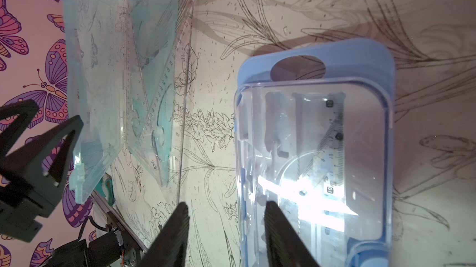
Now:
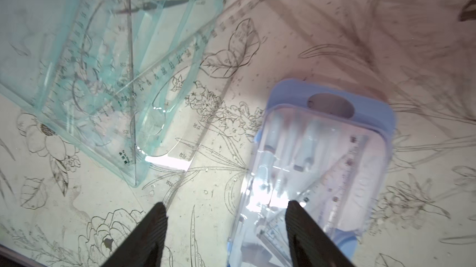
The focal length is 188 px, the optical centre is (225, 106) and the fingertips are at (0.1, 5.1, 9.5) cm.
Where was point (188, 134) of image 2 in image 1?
[175, 141]
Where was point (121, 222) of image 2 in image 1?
[162, 212]
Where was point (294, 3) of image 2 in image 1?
[208, 17]
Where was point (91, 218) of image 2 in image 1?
[151, 208]
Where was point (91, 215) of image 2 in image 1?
[151, 206]
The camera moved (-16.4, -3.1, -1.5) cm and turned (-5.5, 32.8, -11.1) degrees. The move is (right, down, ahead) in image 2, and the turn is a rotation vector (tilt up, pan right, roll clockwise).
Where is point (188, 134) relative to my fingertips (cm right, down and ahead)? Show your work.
In image 1: (175, 141)
Lens distortion: small
Corrected for the turn = (175, 141) rotated by (5.5, -32.8, 11.1) degrees = (13, 105)
Disparity in x = 13 - 188 = -175 px
Pixels from centre = 13 - 225 = -212 px
Depth = (focal length * move right - pixels from centre * move ahead) / disparity = (188 * (-16.4) - (-212) * (-1.5)) / (-175) = (-3083.2 - 318) / (-175) = -3401.2 / (-175) = 19.4 cm
Right of the camera ≈ -3.8 cm
Down from the camera ≈ 2.7 cm
From the fingertips = (right, down, depth) - fingertips = (-3.8, 2.7, 19.4) - (0.1, 5.1, 9.5) = (-3.9, -2.4, 9.9) cm
Between the fingers? no
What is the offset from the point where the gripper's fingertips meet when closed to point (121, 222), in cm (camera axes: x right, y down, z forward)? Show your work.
In image 1: (162, 212)
Lens distortion: small
Corrected for the turn = (162, 212) rotated by (5.5, -32.8, 11.1) degrees = (-32, 205)
Disparity in x = -32 - 121 = -153 px
Pixels from centre = -32 - 225 = -257 px
Depth = (focal length * move right - pixels from centre * move ahead) / disparity = (188 * (-16.4) - (-257) * (-1.5)) / (-153) = (-3083.2 - 385.5) / (-153) = -3468.7 / (-153) = 22.7 cm
Right of the camera ≈ -12.7 cm
Down from the camera ≈ 13.1 cm
From the fingertips = (right, down, depth) - fingertips = (-12.7, 13.1, 22.7) - (0.1, 5.1, 9.5) = (-12.8, 8.0, 13.2) cm
Between the fingers? no
